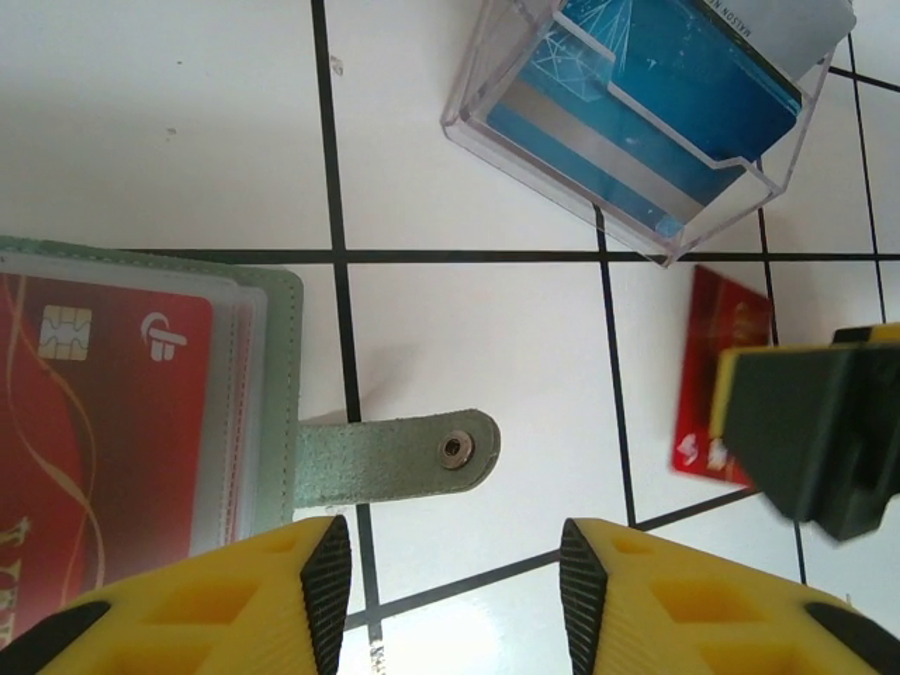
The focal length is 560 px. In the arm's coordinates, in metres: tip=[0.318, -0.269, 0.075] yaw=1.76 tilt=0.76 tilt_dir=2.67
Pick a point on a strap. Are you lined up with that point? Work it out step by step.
Strap: pixel (363, 463)
Going straight down, the gripper lands at: (338, 493)
Gap right in the image ≈ 0.007 m
Gap up in the image ≈ 0.008 m
Image right, in the arm's axes = (cos(yaw), sin(yaw)) = (cos(1.76), sin(1.76)) = (-0.188, 0.982)
Image up, in the arm's axes = (-sin(yaw), cos(yaw)) = (-0.982, -0.188)
Move = gap right × image right + gap up × image up = 0.007 × (-0.188, 0.982) + 0.008 × (-0.982, -0.188) = (-0.009, 0.005) m
Goal = tip + move = (0.318, -0.269) + (-0.009, 0.005) = (0.309, -0.264) m
Length of the move = √((-0.009)² + 0.005²) = 0.010 m
Lined up (within 0.02 m)? 0.010 < 0.02, so yes
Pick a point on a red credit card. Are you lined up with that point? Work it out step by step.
Red credit card: pixel (104, 364)
Going straight down, the gripper lands at: (338, 493)
Gap right in the image ≈ -0.054 m
Gap up in the image ≈ 0.032 m
Image right, in the arm's axes = (cos(yaw), sin(yaw)) = (cos(1.76), sin(1.76)) = (-0.188, 0.982)
Image up, in the arm's axes = (-sin(yaw), cos(yaw)) = (-0.982, -0.188)
Move = gap right × image right + gap up × image up = -0.054 × (-0.188, 0.982) + 0.032 × (-0.982, -0.188) = (-0.021, -0.059) m
Goal = tip + move = (0.318, -0.269) + (-0.021, -0.059) = (0.297, -0.328) m
Length of the move = √((-0.021)² + (-0.059)²) = 0.063 m
Lined up (within 0.02 m)? 0.063 ≥ 0.02, so no
